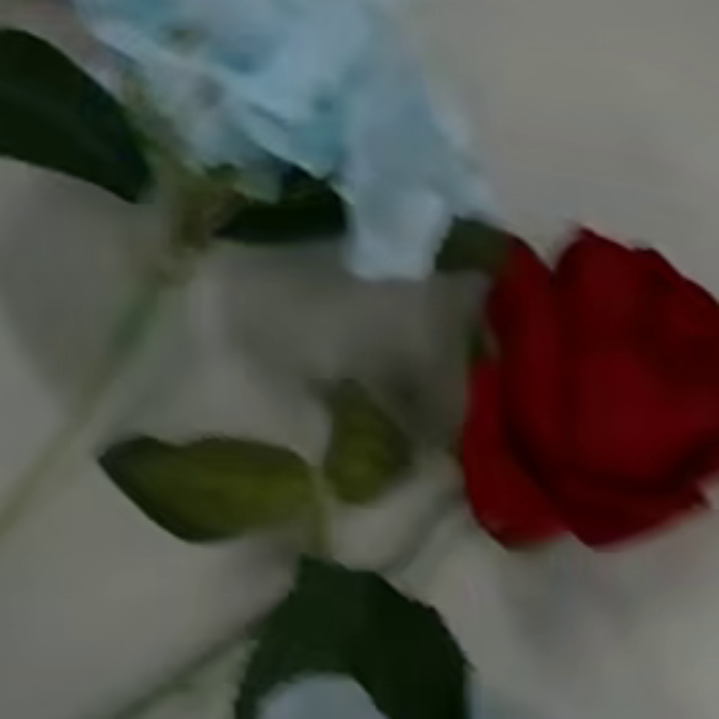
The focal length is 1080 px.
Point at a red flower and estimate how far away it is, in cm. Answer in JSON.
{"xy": [605, 393], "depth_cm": 27.1}
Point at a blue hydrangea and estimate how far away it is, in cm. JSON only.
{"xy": [251, 47], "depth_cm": 29.5}
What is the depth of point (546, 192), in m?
0.350
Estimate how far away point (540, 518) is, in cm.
28.4
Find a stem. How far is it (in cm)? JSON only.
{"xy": [142, 314], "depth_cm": 38.7}
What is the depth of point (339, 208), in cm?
29.6
